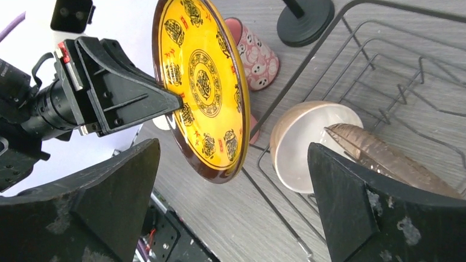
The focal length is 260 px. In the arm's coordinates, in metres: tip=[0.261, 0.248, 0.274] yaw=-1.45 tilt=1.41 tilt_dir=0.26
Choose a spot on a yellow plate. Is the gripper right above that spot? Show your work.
Yellow plate: at (198, 68)
Where the gripper would land: (364, 204)
Error right in the image ≈ -0.037 m
Error up in the image ≈ 0.076 m
Image right, in the arm's axes = (cos(yaw), sin(yaw)) = (cos(-1.45), sin(-1.45)) = (0.121, -0.993)
Image up, in the arm's axes = (-sin(yaw), cos(yaw)) = (0.993, 0.121)
Move = error right × image right + error up × image up = -0.037 × (0.121, -0.993) + 0.076 × (0.993, 0.121) = (0.071, 0.046) m
Target = tip + move = (0.261, 0.248) + (0.071, 0.046) = (0.332, 0.294) m
Distance to move = √(0.071² + 0.046²) = 0.085 m
Lined up (within 0.02 m)? 0.085 ≥ 0.02, so no
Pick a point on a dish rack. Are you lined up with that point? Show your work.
Dish rack: at (392, 68)
Where the gripper would land: (364, 204)
Error right in the image ≈ 0.076 m
Error up in the image ≈ 0.171 m
Image right, in the arm's axes = (cos(yaw), sin(yaw)) = (cos(-1.45), sin(-1.45)) = (0.121, -0.993)
Image up, in the arm's axes = (-sin(yaw), cos(yaw)) = (0.993, 0.121)
Move = error right × image right + error up × image up = 0.076 × (0.121, -0.993) + 0.171 × (0.993, 0.121) = (0.179, -0.055) m
Target = tip + move = (0.261, 0.248) + (0.179, -0.055) = (0.440, 0.193) m
Distance to move = √(0.179² + (-0.055)²) = 0.187 m
Lined up (within 0.02 m)? 0.187 ≥ 0.02, so no
